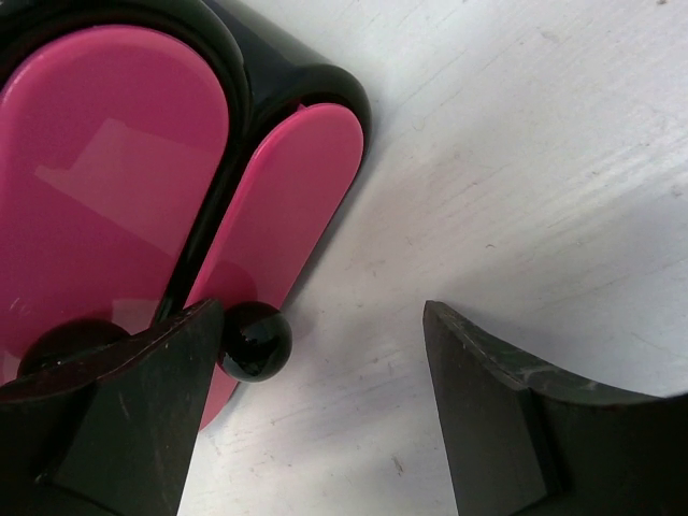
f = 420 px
Report the depth value at the spot at pixel <404, 230>. Roughly is fine. -> 0.16m
Judging from the image, how far is the spot at pixel <500, 142> from the black round drawer knob at pixel <257, 341>? Roughly is fine. -> 0.10m
At what distance from the camera does the spot at pixel <579, 113> appear? Roughly is fine. -> 0.12m
0.2m — is the spot at pixel <478, 84> closer than that to the camera? Answer yes or no. -> yes
What is the distance between the camera and the spot at pixel <455, 266>? Roughly is fine. -> 0.15m
How far away does the black round drawer knob at pixel <257, 341> sit from the point where this was shot? Roughly is fine. -> 0.15m
Let me know the depth of the spot at pixel <132, 299>. Roughly is fine. -> 0.12m
I want to know how far the spot at pixel <500, 142> is from the camera. Roughly is fine. -> 0.14m
